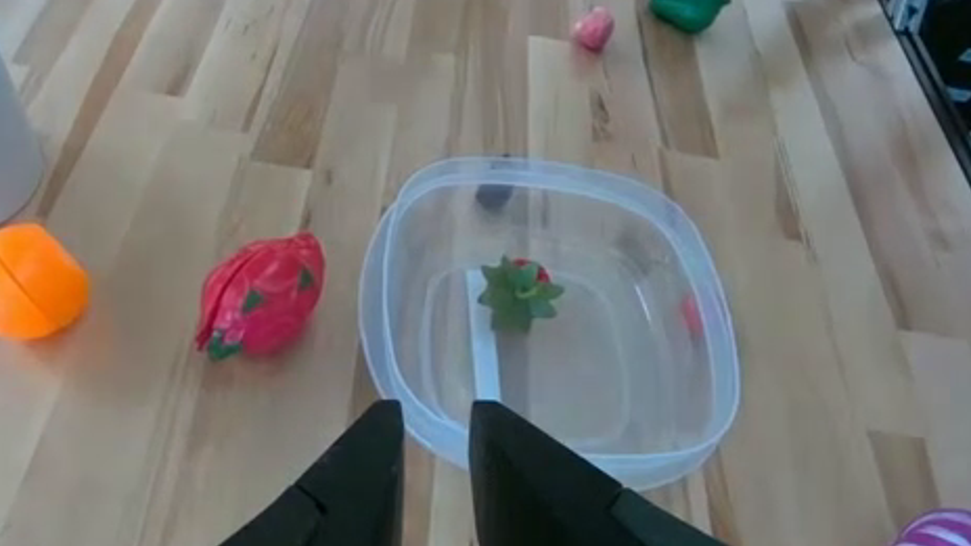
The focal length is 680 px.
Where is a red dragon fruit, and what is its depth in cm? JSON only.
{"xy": [262, 289], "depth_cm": 30.1}
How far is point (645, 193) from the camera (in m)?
0.41
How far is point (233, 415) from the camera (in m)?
0.32
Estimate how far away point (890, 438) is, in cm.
34.6
